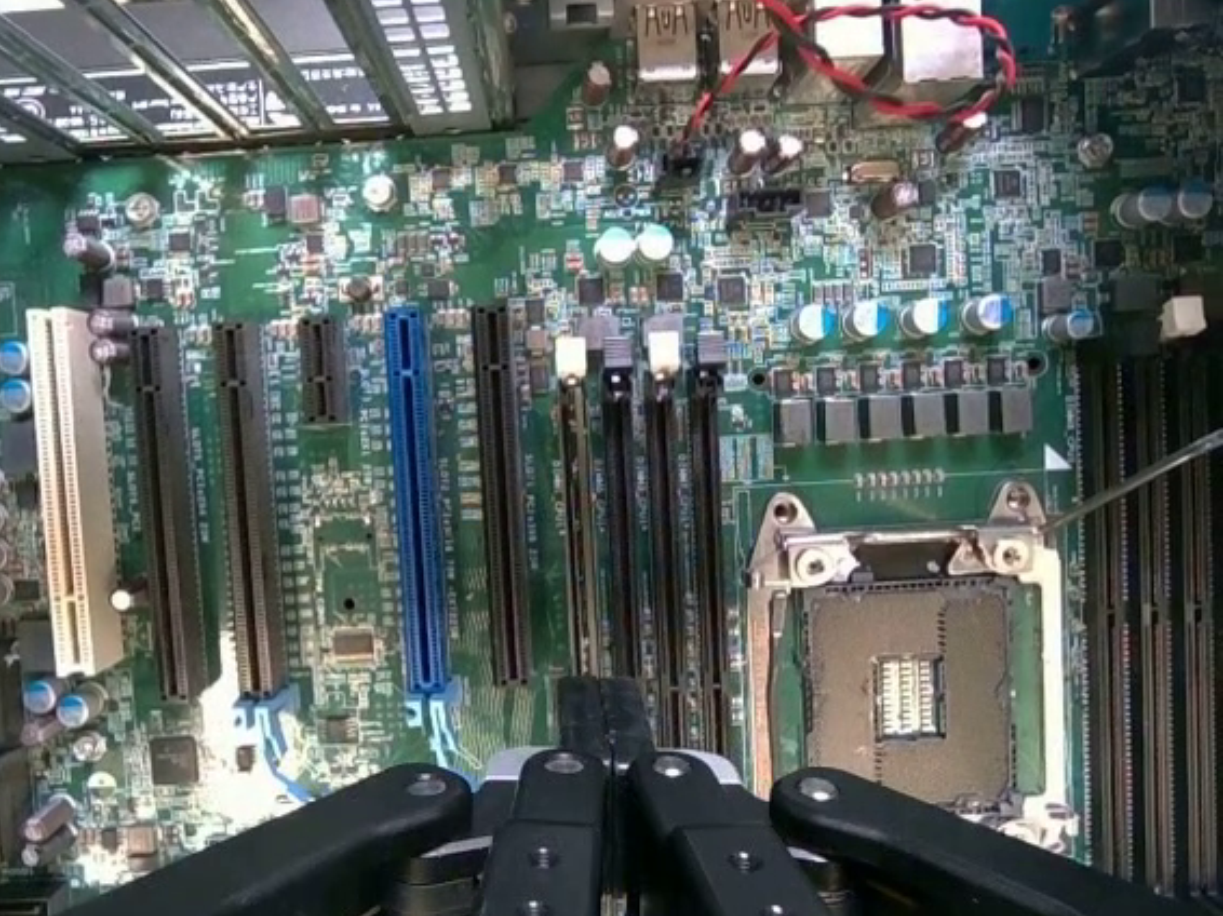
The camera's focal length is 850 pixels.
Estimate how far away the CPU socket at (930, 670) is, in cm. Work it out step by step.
Physical span ≈ 7.8 cm
Opposite edges: (747, 679), (1064, 665)
Apparent span = sqrt((1064 - 747)^2 + (679 - 665)^2) = 317 px
Distance from the camera = focal length * physical span / apparent span = 850 * 7.8 / 317 = 20.9 cm
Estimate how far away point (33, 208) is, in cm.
20.8
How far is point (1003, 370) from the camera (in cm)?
20.3
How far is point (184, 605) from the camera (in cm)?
20.5
